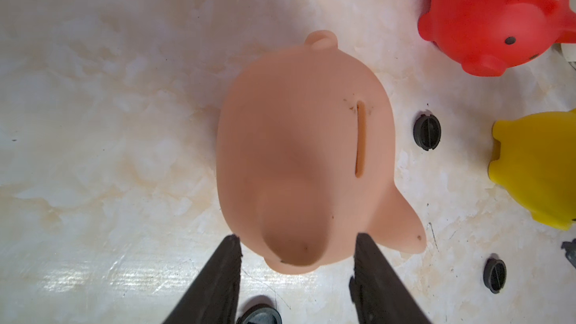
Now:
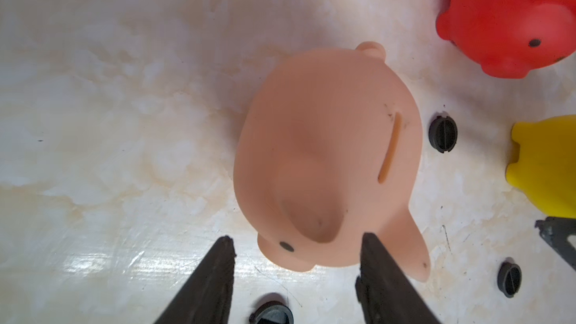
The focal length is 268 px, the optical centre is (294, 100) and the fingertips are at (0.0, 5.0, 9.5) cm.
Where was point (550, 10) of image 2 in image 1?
[523, 9]
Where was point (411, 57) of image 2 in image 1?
[394, 57]
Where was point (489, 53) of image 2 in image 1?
[468, 51]
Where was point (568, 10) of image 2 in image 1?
[539, 9]
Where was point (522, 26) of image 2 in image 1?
[498, 25]
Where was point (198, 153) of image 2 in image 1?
[183, 152]
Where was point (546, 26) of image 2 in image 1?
[519, 24]
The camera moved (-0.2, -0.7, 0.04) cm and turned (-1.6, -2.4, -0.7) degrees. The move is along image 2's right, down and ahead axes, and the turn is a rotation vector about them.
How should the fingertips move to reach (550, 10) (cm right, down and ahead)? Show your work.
Same point in image 1: (523, 9)
Lens distortion: small
Without the rotation = (523, 9) rotated by (1.6, 2.4, 0.7) degrees = (547, 0)
Disparity in y = 0 - 10 = -10 px
Pixels from centre = 0 - 100 = -100 px
Depth = (focal length × move down - pixels from centre × move ahead) / disparity = (268 × (-0.7) - (-100) × 0.04) / (-10) = (-187.6 - (-4)) / (-10) = -183.6 / (-10) = 18.4 cm
Right of the camera ≈ 17.7 cm
Down from the camera ≈ -5.8 cm
Offset = (right, down, depth) - fingertips = (17.7, -5.8, 18.4) - (0.0, 5.0, 9.5) = (17.7, -10.8, 8.9) cm
Would the fingertips close on that exact spot? no
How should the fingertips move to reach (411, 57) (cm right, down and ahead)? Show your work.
Same point in image 1: (394, 57)
Lens distortion: small
Without the rotation = (394, 57) rotated by (1.6, 2.4, 0.7) degrees = (408, 50)
Disparity in y = 50 - 57 = -7 px, too small to triangulate
Depth ≈ 26.1 cm
Right of the camera ≈ 11.4 cm
Down from the camera ≈ -3.9 cm
Offset = (right, down, depth) - fingertips = (11.4, -3.9, 26.1) - (0.0, 5.0, 9.5) = (11.4, -8.9, 16.6) cm
Would the fingertips close on that exact spot? no
